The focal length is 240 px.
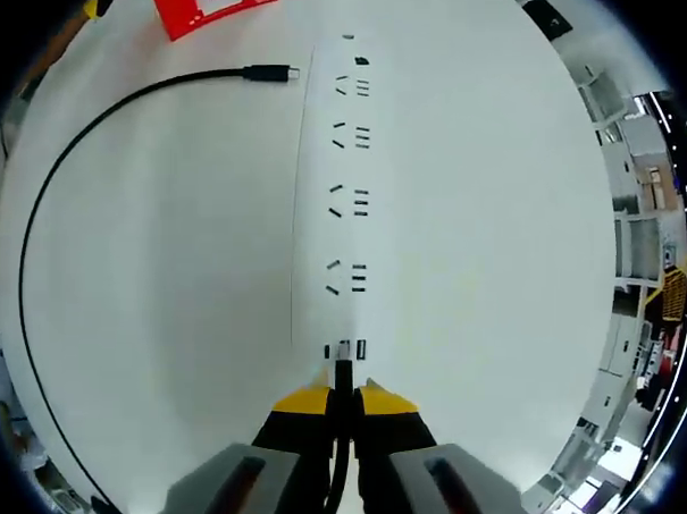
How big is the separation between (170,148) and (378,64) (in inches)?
6.22

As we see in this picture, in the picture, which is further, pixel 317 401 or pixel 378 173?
pixel 378 173

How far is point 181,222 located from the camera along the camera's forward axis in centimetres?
11.4

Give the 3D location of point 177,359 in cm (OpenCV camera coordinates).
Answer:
(-10.2, 6.2, 11.2)

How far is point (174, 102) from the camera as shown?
0.109 metres

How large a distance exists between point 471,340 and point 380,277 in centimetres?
9.0

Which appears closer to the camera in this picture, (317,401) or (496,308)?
(317,401)

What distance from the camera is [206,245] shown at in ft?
0.385

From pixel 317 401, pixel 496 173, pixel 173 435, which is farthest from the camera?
pixel 496 173

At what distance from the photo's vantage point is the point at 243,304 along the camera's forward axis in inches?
4.78

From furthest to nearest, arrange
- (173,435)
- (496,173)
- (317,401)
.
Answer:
(496,173), (173,435), (317,401)

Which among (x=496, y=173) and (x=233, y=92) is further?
(x=496, y=173)

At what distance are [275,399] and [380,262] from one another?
0.348 ft

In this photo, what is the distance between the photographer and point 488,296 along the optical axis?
155 mm

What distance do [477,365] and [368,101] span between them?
0.690 feet

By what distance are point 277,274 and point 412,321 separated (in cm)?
8.6

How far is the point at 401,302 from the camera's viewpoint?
0.457 ft

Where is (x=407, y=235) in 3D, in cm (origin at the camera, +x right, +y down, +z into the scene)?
(3.8, -1.3, 14.0)

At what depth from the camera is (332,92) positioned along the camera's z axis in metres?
0.131

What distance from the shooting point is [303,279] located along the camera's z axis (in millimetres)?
128

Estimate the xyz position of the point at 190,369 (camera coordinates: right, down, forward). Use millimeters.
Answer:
(-94, 68, 113)

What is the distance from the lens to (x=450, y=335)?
14.7 centimetres

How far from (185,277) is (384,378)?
135mm
